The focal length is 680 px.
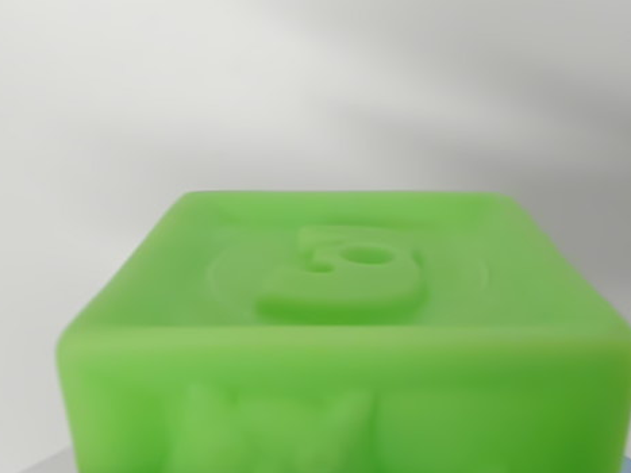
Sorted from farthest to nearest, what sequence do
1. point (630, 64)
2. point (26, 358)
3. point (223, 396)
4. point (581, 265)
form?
point (26, 358) → point (581, 265) → point (630, 64) → point (223, 396)

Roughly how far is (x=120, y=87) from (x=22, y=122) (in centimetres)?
3.7

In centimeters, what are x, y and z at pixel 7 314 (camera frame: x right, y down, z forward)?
(-11.5, 2.9, 26.7)

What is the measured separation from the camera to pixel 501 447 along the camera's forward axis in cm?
7.7

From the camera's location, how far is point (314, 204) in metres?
0.110

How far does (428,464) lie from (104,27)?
20.1 centimetres

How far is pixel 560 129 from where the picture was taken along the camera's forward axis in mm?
233

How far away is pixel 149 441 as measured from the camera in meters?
0.078

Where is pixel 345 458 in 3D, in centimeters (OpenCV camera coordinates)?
(0.3, 2.5, 7.8)

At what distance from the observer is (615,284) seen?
0.810 ft

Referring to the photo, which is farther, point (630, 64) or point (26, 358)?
point (26, 358)

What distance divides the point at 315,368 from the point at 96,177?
0.196 meters

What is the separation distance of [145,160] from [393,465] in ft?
0.621

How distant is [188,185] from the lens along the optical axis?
0.248 metres

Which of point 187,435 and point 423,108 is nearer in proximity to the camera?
point 187,435

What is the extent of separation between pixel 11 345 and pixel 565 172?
0.216 meters

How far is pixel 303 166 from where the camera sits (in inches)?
9.57

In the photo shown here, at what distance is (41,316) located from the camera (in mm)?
266

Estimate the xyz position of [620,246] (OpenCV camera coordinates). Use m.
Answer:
(0.111, 0.004, 0.243)

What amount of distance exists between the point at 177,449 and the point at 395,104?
177mm

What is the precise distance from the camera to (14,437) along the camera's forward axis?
0.925 feet

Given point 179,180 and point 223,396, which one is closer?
point 223,396

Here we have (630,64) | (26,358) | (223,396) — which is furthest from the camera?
(26,358)
